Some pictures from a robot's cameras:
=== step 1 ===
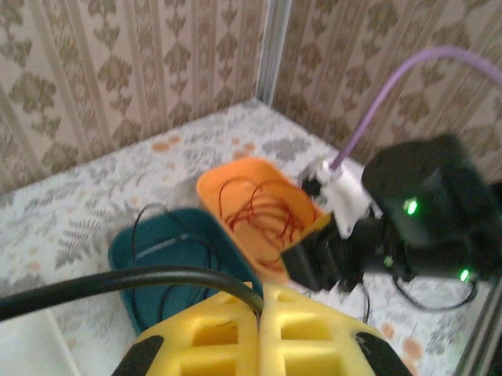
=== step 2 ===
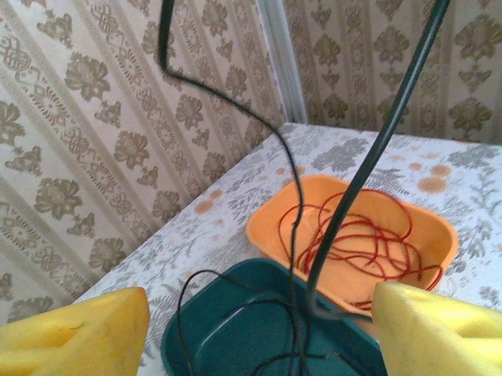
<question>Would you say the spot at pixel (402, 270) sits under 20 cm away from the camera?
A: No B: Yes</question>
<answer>A</answer>
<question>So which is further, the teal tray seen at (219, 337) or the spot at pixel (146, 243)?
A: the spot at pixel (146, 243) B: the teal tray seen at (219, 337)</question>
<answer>A</answer>
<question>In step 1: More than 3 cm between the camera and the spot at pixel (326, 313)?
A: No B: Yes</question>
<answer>B</answer>
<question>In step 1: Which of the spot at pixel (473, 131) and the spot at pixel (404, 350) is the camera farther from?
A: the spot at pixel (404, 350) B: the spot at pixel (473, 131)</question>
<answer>B</answer>
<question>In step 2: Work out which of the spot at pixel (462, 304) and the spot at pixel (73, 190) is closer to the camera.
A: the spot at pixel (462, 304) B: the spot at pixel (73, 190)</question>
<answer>A</answer>
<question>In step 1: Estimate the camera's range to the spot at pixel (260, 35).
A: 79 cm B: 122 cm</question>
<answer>A</answer>
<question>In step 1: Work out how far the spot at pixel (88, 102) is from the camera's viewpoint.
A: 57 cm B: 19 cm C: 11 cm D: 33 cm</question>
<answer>A</answer>
